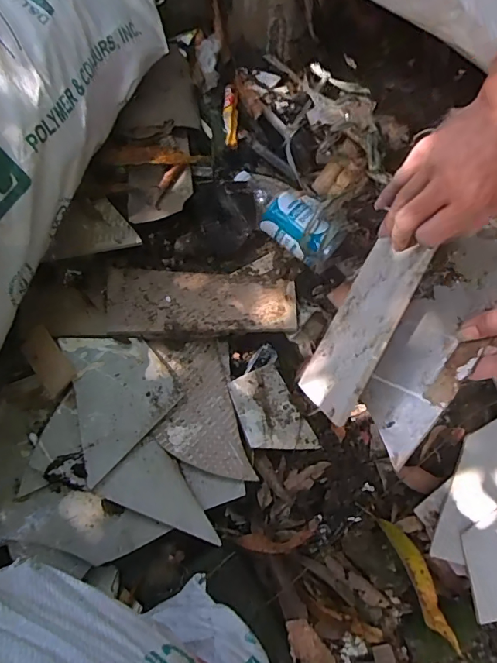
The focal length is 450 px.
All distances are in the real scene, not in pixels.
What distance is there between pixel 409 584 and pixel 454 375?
37.3cm

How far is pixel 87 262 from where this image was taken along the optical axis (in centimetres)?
72.4

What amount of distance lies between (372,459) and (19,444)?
507 millimetres

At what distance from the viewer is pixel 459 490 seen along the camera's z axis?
64.3 cm

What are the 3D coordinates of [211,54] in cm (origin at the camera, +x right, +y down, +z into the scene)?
(-6.1, -46.3, 75.5)

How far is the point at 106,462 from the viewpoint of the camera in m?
0.588

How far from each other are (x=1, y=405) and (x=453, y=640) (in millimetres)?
690

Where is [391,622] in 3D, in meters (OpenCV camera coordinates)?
(0.205, 0.417, 0.649)

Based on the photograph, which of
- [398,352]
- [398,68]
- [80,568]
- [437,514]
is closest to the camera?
[398,352]

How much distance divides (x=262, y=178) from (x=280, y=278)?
175 millimetres

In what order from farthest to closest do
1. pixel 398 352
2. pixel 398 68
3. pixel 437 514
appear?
pixel 398 68, pixel 437 514, pixel 398 352

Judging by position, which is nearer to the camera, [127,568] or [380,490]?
[127,568]

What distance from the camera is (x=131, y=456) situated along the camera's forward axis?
0.606m

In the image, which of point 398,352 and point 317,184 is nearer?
point 398,352

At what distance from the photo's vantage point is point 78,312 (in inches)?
26.71

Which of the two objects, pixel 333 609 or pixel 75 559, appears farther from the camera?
pixel 333 609

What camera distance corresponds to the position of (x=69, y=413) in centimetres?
60.3

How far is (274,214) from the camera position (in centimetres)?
68.4

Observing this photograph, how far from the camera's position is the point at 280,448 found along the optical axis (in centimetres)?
68.3

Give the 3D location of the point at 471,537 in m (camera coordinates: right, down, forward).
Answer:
(0.303, 0.281, 0.616)

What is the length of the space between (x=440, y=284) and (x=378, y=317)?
4.04 inches

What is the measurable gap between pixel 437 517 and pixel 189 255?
1.790 ft

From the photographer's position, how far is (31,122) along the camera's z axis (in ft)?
1.751
